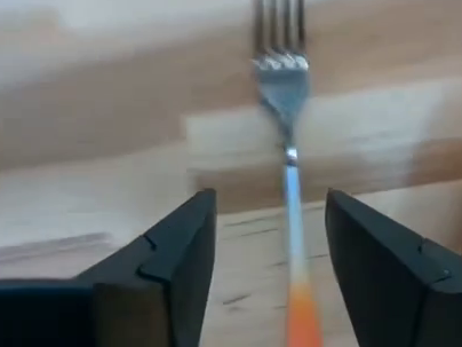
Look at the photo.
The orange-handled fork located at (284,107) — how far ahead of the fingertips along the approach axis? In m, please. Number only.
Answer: 0.063
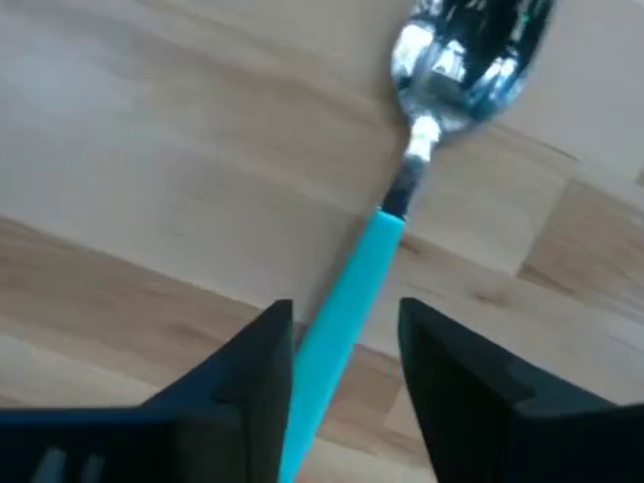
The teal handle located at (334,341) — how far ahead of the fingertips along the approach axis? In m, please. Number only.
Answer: 0.030
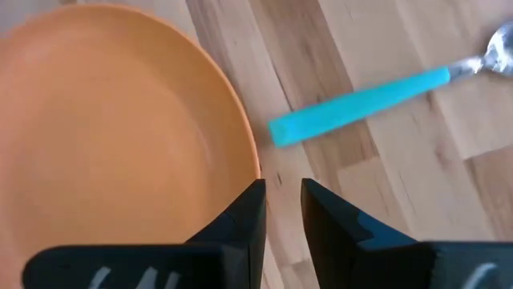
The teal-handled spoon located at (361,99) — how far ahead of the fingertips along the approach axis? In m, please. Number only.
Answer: 0.068
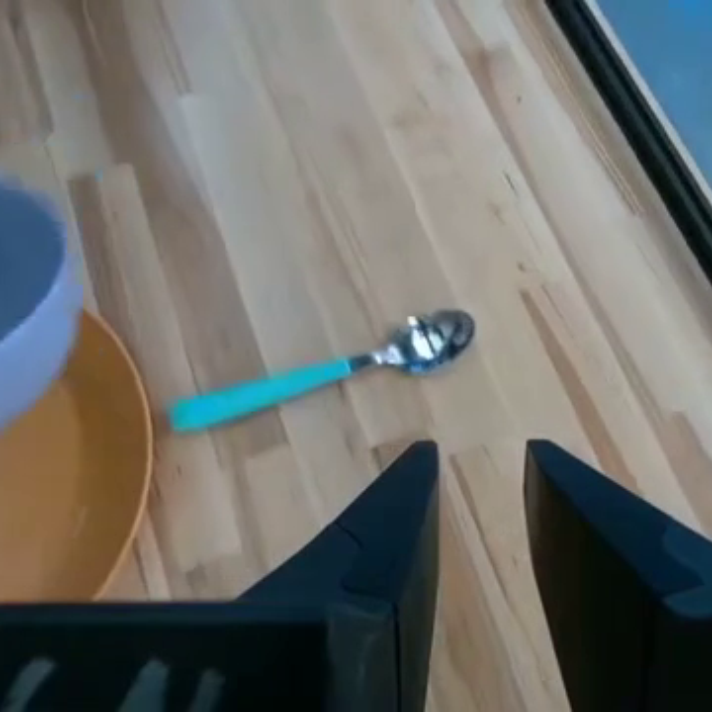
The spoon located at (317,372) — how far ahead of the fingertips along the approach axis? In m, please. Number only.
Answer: 0.280
